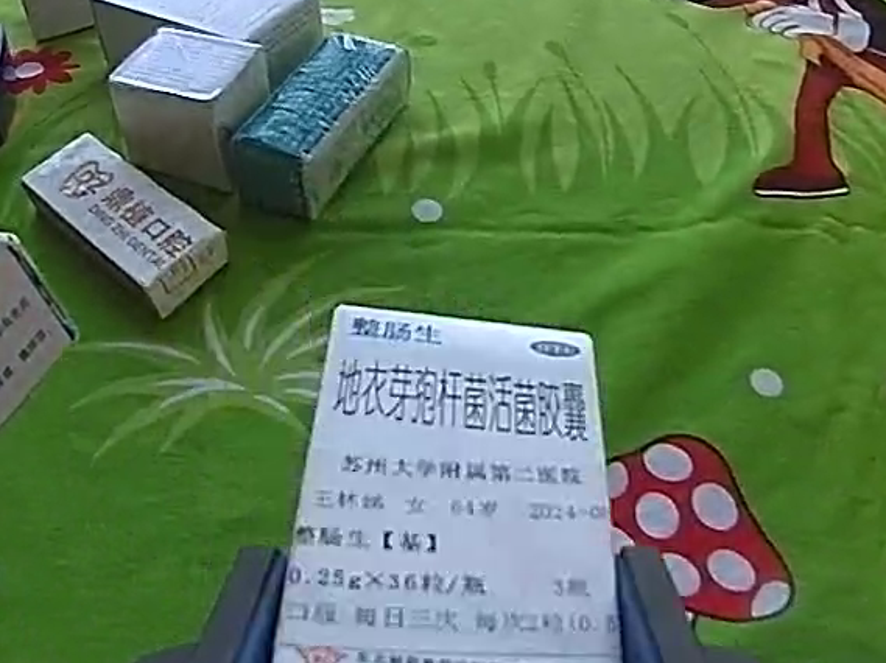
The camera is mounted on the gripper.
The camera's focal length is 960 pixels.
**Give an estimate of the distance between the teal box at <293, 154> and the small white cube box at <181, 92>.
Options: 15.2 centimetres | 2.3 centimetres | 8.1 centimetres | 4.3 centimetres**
4.3 centimetres

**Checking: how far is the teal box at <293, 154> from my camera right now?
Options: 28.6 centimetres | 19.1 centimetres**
28.6 centimetres

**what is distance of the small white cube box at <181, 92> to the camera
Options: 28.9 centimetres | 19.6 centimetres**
28.9 centimetres

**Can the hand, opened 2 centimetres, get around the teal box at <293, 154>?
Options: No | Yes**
No

